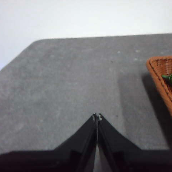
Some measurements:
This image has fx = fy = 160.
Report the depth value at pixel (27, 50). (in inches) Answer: Pixel (27, 50) sits about 26.3 inches away.
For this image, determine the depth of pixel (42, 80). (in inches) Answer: Approximately 17.5 inches.
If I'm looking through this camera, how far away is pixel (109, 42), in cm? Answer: It's roughly 66.9 centimeters from the lens.
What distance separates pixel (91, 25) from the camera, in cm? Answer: The camera is 73.0 centimeters from pixel (91, 25).
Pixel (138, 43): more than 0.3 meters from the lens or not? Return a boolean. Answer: true
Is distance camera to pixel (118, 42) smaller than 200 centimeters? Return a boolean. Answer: true
